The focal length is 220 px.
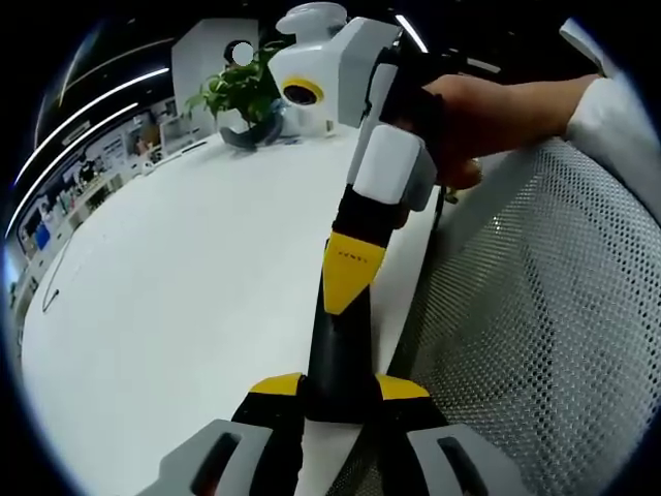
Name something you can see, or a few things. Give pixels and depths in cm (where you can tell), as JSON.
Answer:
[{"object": "potted plant", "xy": [240, 95], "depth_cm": 41.5}, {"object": "mesh chair", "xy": [537, 310]}, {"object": "white table", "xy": [186, 279], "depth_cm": 17.8}]

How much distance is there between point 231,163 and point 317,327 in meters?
0.446

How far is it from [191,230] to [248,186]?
120 mm

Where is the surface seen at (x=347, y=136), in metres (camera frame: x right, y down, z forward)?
(0.015, -0.344, 0.513)

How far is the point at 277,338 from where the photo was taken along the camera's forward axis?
14.1cm

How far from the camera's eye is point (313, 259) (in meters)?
0.194

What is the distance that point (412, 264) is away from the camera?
0.186 metres

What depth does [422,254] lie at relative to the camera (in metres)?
0.193

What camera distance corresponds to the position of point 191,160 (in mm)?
499

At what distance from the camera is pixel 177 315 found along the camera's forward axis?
5.86 inches

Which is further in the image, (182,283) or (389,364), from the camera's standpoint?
(182,283)

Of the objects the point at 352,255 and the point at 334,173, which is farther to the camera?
the point at 334,173

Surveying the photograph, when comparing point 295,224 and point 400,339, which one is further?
point 295,224

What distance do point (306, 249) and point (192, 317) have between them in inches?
4.81

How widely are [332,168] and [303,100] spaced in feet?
0.777

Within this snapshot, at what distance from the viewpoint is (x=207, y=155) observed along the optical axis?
502 mm

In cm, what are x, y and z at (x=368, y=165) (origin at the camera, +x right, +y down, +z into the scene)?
(1.0, -3.7, 7.4)

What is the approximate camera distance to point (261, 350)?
0.134 meters
